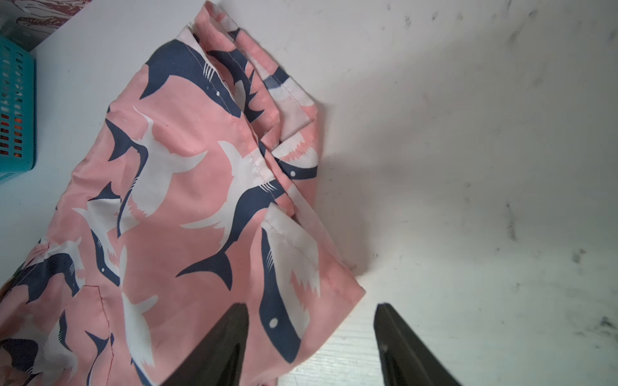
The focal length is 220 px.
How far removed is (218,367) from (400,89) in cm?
18.0

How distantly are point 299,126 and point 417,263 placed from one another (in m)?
0.133

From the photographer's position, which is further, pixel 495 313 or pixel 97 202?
pixel 97 202

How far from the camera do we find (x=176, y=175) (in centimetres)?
20.9

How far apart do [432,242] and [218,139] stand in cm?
19.1

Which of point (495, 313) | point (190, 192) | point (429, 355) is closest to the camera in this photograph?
point (429, 355)

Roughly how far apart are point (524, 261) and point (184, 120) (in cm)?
28.0

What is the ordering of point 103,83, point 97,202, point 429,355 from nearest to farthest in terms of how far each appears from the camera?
point 429,355 < point 97,202 < point 103,83

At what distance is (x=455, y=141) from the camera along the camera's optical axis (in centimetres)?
14.6

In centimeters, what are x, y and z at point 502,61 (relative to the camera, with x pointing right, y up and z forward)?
(12.5, 7.8, 13.9)

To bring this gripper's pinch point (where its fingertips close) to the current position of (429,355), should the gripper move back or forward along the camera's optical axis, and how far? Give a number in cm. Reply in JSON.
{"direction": "back", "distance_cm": 3.0}

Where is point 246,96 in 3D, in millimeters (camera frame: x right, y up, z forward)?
(-57, 81, 197)

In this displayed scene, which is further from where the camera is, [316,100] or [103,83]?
[103,83]

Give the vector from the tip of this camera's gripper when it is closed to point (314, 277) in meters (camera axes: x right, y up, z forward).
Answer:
(0.003, -0.001, 0.044)

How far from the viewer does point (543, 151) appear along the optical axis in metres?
0.129

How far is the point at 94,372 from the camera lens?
0.244m

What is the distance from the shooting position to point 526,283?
0.128m

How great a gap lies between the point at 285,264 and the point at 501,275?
133 millimetres

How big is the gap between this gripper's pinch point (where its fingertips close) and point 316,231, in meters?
0.073

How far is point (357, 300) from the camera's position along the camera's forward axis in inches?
5.57

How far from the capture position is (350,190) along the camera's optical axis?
16.8cm

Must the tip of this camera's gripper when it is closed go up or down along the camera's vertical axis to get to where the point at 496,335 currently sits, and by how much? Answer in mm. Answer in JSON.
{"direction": "down", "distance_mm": 32}

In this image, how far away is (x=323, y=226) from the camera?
17.3 cm

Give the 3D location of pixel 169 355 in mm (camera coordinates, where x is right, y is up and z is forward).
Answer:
(-103, -113, 159)

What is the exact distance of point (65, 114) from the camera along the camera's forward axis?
1.066 ft

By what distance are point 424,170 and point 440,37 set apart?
89 millimetres
